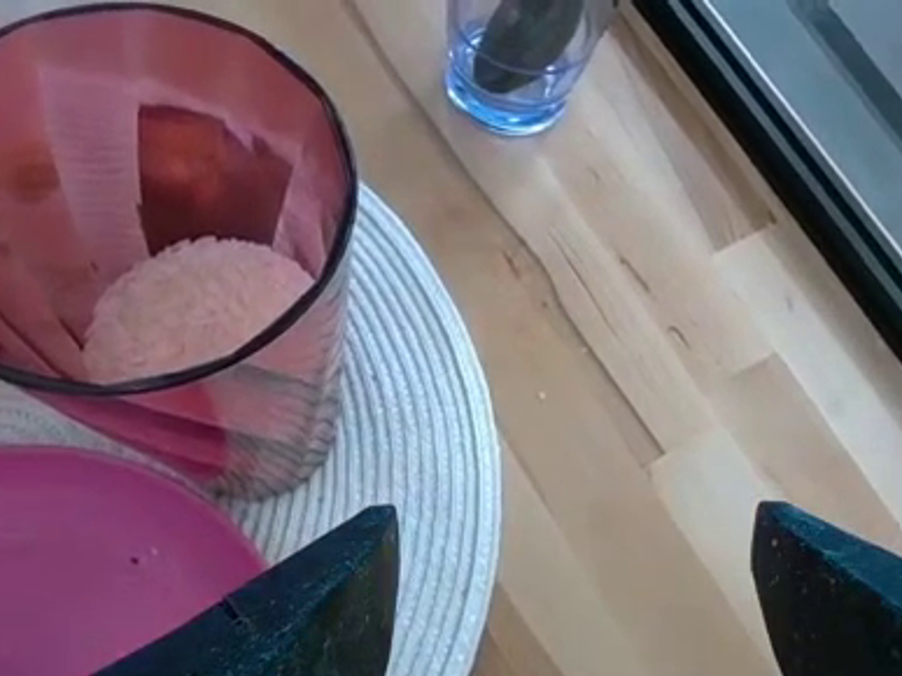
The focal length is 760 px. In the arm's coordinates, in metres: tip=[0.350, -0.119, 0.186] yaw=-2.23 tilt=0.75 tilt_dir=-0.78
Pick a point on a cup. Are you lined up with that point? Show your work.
Cup: pixel (108, 222)
Going straight down, the gripper lands at: (498, 654)
Gap right in the picture ≈ -0.119 m
Gap up in the picture ≈ 0.104 m
Picture right, in the arm's axes = (cos(yaw), sin(yaw)) = (cos(-2.23), sin(-2.23)) = (-0.612, -0.790)
Picture up, in the arm's axes = (-sin(yaw), cos(yaw)) = (0.790, -0.612)
Move = gap right × picture right + gap up × picture up = -0.119 × (-0.612, -0.790) + 0.104 × (0.790, -0.612) = (0.155, 0.030) m
New position = tip + move = (0.350, -0.119) + (0.155, 0.030) = (0.505, -0.089) m
Length of the move = √(0.155² + 0.030²) = 0.158 m
Lined up (within 0.02 m)? 0.158 ≥ 0.02, so no
